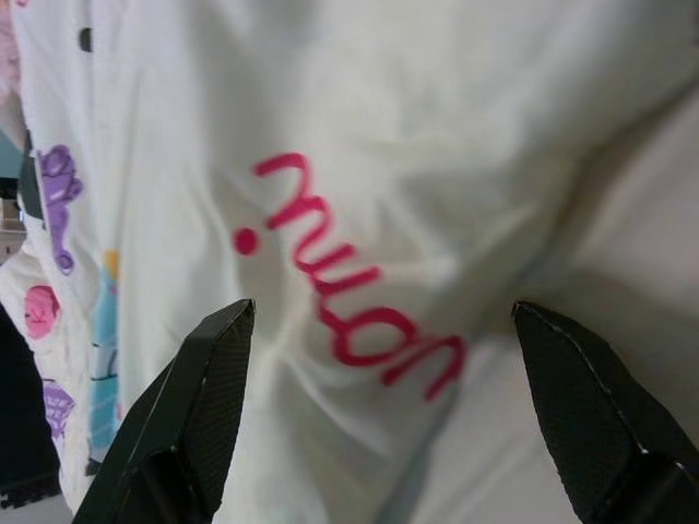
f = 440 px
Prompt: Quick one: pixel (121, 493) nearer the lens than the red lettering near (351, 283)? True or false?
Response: true

